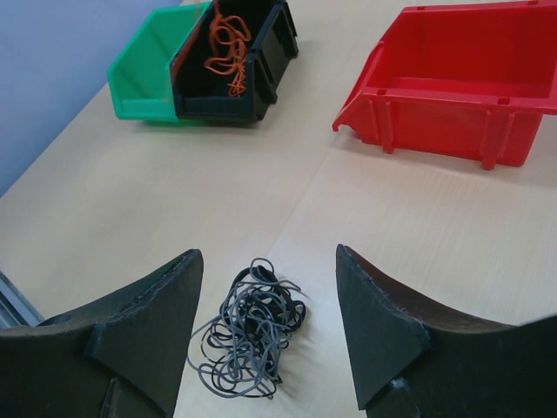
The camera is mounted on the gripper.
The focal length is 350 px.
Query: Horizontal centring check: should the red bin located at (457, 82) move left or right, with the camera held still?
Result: left
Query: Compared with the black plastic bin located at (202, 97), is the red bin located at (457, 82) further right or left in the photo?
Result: right
